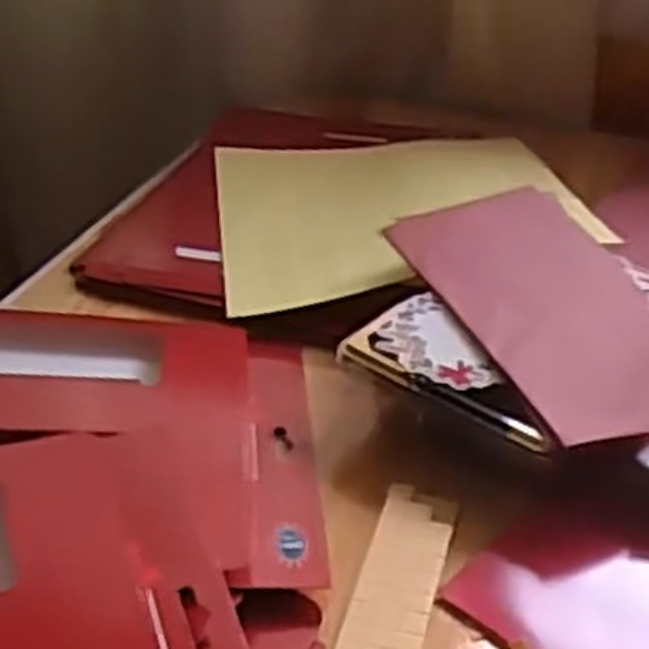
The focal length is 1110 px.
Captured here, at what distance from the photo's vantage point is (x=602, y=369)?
0.494 meters

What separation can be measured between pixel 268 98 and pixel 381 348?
0.420 meters

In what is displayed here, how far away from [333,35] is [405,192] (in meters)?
0.242

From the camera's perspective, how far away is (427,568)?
44.8cm

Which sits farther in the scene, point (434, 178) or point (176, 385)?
point (434, 178)

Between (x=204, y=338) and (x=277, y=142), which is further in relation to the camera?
(x=277, y=142)

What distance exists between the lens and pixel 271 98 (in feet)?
2.888

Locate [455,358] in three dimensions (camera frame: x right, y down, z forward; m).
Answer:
(0.058, 0.015, 0.502)

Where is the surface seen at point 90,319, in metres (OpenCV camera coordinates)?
(-0.126, -0.003, 0.593)

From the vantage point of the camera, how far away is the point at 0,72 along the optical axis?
93.0cm

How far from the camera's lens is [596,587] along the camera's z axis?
0.625 meters

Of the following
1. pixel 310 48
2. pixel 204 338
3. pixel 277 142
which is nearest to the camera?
pixel 204 338

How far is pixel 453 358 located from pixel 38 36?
580 mm

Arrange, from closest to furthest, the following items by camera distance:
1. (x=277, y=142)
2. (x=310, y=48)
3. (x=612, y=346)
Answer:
1. (x=612, y=346)
2. (x=277, y=142)
3. (x=310, y=48)

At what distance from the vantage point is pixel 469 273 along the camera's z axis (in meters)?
0.543

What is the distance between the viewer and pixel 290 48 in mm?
865

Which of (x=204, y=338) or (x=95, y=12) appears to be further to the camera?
(x=95, y=12)

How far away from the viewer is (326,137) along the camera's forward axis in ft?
2.585

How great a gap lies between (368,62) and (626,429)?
19.29 inches

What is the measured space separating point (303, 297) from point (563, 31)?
0.317 meters

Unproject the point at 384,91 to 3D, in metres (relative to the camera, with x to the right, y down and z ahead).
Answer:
(0.048, -0.187, 0.889)

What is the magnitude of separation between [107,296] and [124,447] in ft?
0.603

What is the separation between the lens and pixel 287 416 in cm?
53.6
